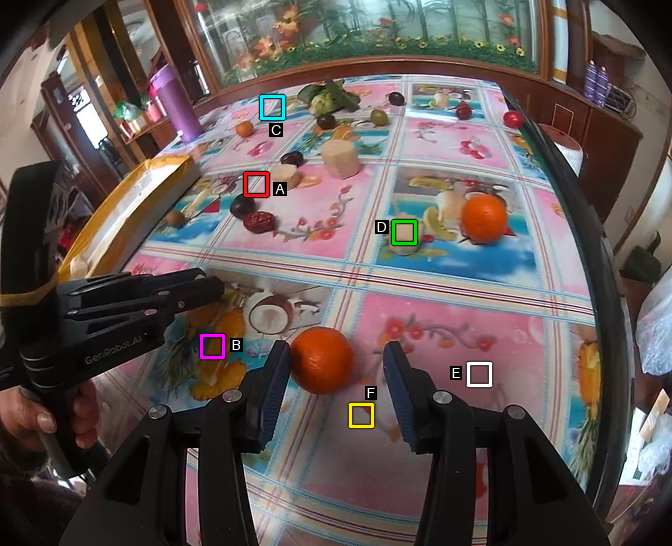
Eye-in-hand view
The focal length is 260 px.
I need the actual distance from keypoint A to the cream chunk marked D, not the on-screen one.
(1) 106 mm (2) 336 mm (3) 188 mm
(3) 188 mm
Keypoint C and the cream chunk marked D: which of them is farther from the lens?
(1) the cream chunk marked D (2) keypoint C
(2) keypoint C
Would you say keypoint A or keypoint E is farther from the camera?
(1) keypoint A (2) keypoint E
(1) keypoint A
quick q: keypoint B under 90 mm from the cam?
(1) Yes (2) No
(2) No
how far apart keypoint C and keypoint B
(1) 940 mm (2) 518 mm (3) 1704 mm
(2) 518 mm
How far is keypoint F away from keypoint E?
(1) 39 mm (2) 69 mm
(2) 69 mm
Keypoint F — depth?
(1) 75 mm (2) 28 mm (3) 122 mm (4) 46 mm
(3) 122 mm
